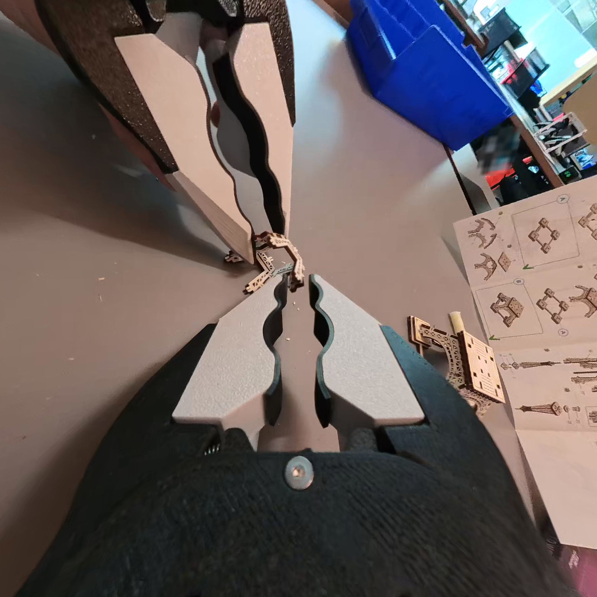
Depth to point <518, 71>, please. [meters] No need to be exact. 3.13 m from the camera.
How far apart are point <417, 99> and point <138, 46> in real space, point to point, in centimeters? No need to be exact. Straight line: 48 cm.
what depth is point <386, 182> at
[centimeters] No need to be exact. It's roughly 32 cm from the lens.
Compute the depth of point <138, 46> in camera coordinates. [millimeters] Looks like 87 mm.
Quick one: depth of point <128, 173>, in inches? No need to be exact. 6 in from the camera.
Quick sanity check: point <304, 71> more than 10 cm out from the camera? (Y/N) Y
